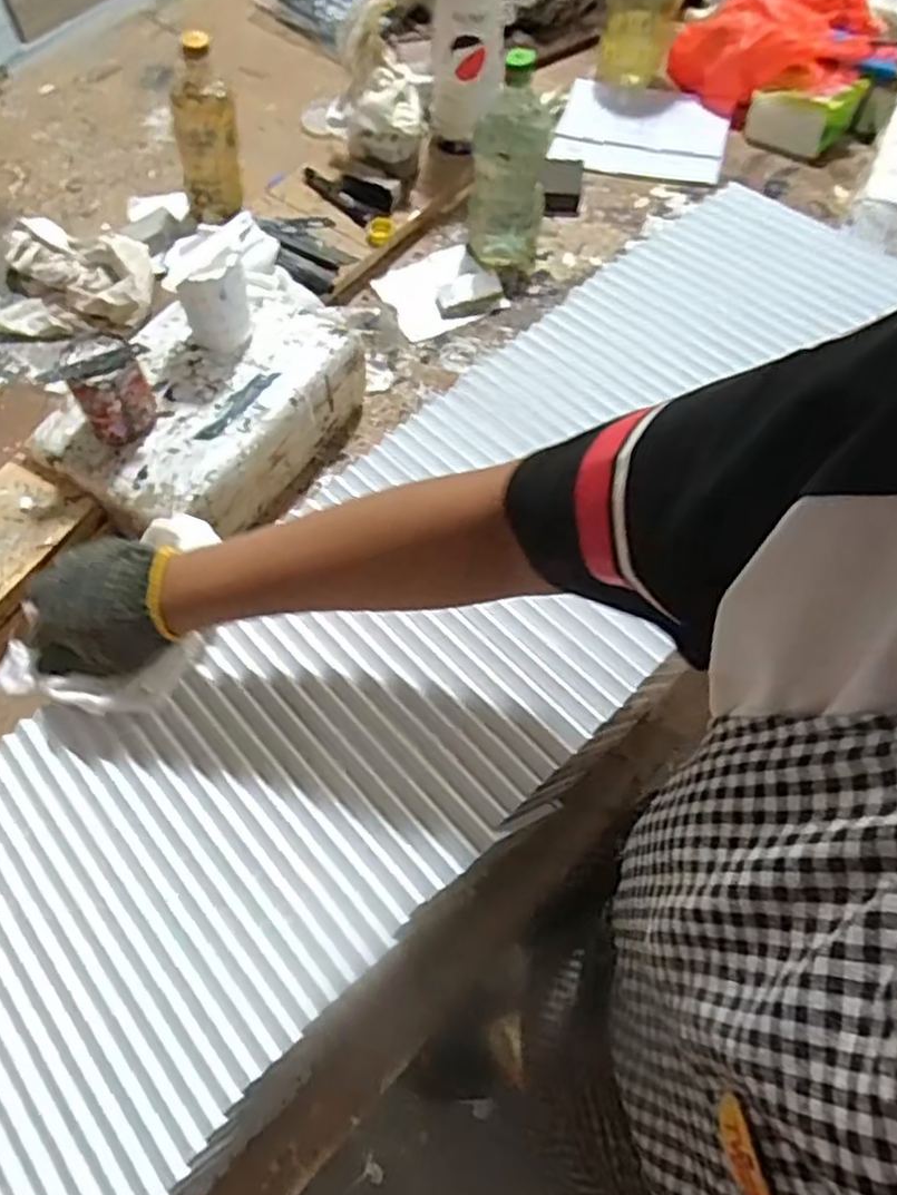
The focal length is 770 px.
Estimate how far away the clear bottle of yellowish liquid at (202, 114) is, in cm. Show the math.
Edges: (194, 29), (215, 224)
Real span ~ 22.5 cm
Span in pixels = sqrt((215 - 194)**2 + (224 - 29)**2) = 196 px
Depth = focal length * real span / span in pixels = 770 * 22.5 / 196 = 88.4 cm
